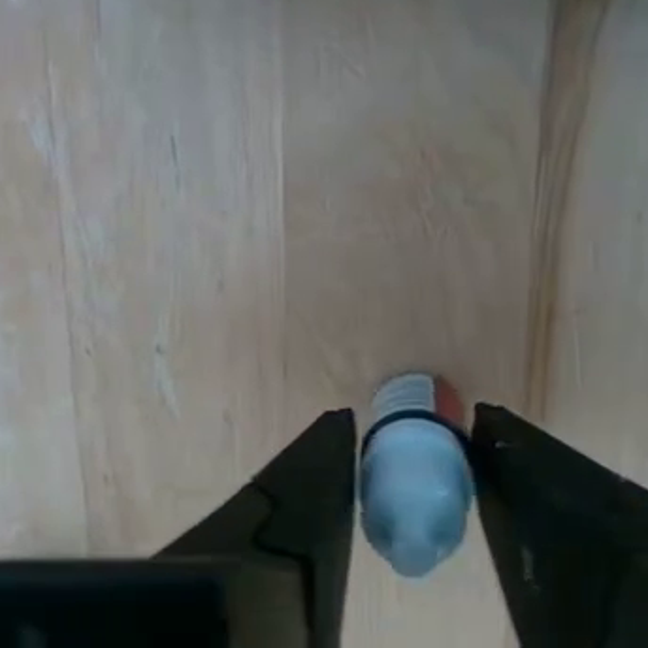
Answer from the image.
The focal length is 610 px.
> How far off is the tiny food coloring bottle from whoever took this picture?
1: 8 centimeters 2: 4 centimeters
1
